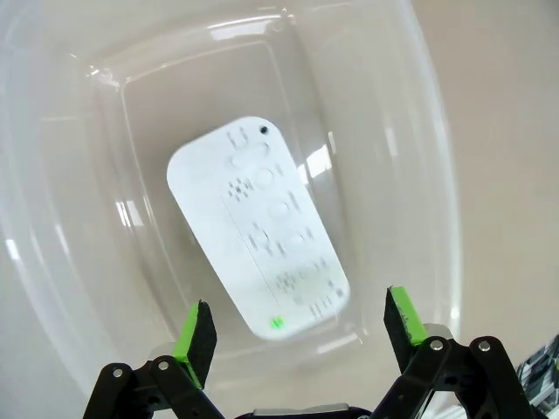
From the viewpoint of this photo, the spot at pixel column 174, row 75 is 20.4 cm away.
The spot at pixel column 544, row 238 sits 28.0 cm from the camera.
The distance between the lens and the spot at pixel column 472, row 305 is 27.8 cm.
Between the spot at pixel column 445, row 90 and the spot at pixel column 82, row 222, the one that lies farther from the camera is the spot at pixel column 445, row 90.
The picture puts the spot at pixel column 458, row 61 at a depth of 22.7 cm.
